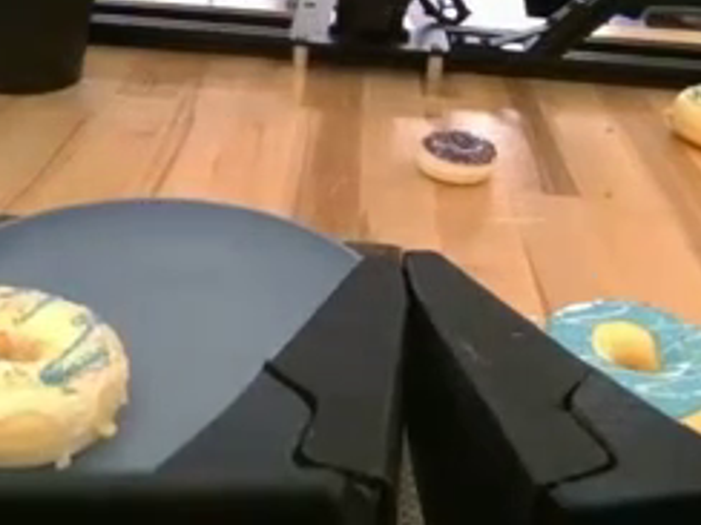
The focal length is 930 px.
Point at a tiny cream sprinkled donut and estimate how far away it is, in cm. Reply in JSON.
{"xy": [452, 153], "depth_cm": 57.0}
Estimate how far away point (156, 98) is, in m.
0.657
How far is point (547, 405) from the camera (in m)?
0.068
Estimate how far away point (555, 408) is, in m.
0.067
